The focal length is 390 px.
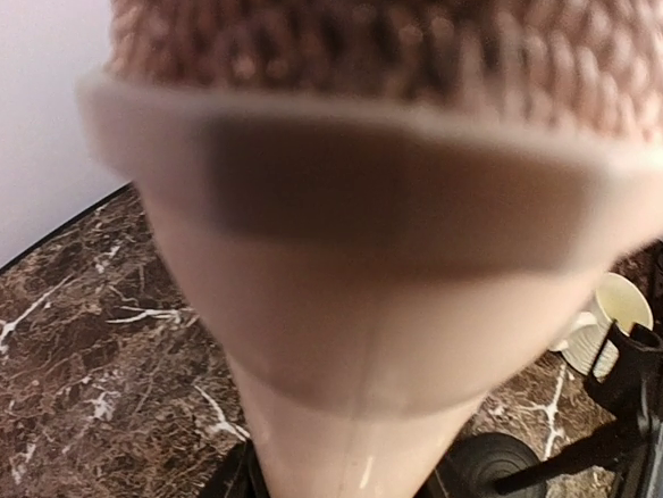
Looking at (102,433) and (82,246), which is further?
(82,246)

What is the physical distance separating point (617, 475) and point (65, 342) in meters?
0.61

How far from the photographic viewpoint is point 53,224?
1.445 ft

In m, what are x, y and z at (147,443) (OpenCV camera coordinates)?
(-0.161, 0.170, 0.285)

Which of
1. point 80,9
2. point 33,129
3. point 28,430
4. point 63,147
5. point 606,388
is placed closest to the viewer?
point 606,388

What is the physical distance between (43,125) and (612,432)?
596 mm

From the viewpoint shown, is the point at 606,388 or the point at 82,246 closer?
the point at 606,388

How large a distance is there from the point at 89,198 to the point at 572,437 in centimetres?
67.1

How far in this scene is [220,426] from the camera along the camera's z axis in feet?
1.01

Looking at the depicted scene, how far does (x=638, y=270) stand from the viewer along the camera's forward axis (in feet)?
1.69

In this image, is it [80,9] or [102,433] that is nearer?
[102,433]

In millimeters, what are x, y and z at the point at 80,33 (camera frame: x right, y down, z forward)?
(-288, -249, 335)

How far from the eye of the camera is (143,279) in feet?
1.30

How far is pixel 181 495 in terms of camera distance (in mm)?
63

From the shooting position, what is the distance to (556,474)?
21.1cm

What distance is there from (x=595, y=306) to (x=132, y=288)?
0.50 m

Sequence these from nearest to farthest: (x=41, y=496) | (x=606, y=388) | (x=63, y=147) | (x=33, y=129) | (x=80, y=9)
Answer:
1. (x=606, y=388)
2. (x=41, y=496)
3. (x=80, y=9)
4. (x=33, y=129)
5. (x=63, y=147)

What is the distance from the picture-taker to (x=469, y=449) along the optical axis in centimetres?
30.5

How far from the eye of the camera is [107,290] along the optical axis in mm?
381

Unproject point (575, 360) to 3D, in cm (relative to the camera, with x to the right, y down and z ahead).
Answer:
(28.1, 12.8, 37.6)

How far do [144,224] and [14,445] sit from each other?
0.30 metres

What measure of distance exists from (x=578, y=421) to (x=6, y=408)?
0.60 meters

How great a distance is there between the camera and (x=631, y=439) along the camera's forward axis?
153mm
